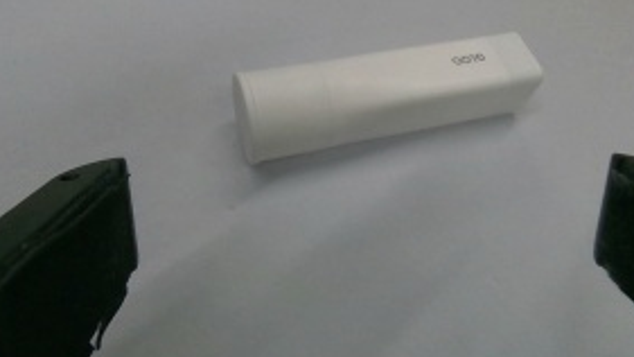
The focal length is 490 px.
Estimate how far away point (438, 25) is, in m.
0.180
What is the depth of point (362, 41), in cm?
17.2
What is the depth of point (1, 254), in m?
0.060
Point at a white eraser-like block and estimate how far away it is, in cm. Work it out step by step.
Location: (319, 105)
Endpoints: (382, 52), (394, 132)
Apparent size = √((394 − 382)² + (132 − 52)²) = 81 px
Physical size ≈ 2.3 cm
Depth = focal length × physical size ÷ apparent size = 490 × 2.3 ÷ 81 = 13.9 cm
